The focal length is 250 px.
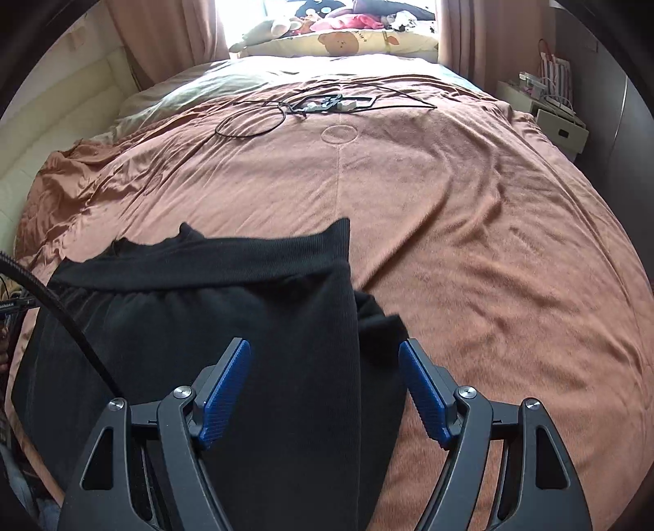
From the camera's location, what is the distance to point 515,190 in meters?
0.247

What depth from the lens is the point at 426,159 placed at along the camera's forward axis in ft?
0.946

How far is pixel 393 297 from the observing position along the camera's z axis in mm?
197

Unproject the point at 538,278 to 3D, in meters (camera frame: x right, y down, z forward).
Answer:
(0.202, 0.001, 0.182)

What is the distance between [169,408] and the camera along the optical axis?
6.5 cm

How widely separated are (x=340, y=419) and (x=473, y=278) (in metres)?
0.155

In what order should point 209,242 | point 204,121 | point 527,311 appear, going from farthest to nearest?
point 204,121, point 209,242, point 527,311

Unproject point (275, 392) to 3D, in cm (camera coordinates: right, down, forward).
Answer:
(-3.0, 7.3, 15.3)

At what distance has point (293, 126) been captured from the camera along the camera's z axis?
1.291ft

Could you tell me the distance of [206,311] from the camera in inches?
7.53

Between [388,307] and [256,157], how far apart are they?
0.299 metres

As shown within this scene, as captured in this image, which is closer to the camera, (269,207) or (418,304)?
(418,304)

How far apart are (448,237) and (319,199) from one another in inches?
5.55

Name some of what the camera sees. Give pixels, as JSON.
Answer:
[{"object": "nightstand", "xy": [560, 127]}]

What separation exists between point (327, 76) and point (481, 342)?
0.885m

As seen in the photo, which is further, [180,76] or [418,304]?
[180,76]

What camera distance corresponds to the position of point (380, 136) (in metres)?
0.331

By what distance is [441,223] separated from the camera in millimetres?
231
